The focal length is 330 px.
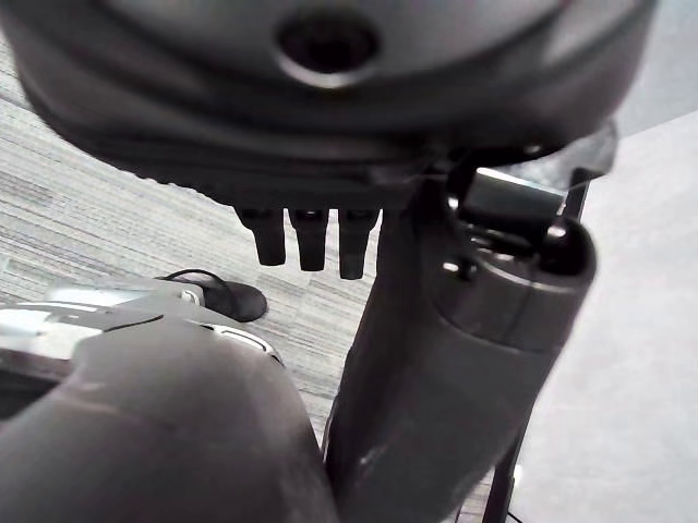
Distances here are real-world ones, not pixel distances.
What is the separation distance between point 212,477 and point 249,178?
6.2 centimetres

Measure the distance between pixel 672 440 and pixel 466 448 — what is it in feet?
2.31

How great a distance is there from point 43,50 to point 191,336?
0.388ft

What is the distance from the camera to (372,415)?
0.08 metres

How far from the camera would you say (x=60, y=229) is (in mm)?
506

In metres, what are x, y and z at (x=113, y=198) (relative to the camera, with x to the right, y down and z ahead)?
(-0.377, -0.120, 0.530)

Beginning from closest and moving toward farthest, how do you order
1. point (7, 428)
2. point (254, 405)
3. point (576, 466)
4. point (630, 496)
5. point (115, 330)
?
point (7, 428) < point (254, 405) < point (115, 330) < point (630, 496) < point (576, 466)

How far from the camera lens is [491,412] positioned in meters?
0.07

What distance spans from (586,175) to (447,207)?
0.02 metres

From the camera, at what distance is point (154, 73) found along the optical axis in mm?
46

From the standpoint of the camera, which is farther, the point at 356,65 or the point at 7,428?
the point at 7,428

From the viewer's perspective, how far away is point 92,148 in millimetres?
60

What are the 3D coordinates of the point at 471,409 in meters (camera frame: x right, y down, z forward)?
(0.024, 0.027, 0.066)

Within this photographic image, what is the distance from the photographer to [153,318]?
7.51 inches

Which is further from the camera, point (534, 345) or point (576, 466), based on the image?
point (576, 466)

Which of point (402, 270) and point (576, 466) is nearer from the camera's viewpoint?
point (402, 270)

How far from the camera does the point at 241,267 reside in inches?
23.25

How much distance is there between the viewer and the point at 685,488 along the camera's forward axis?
1.589 ft

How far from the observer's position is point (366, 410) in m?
0.08

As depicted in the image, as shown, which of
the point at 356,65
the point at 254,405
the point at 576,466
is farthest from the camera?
the point at 576,466

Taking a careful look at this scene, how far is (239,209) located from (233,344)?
0.08m

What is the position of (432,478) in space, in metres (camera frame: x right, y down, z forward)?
(0.020, 0.050, 0.080)
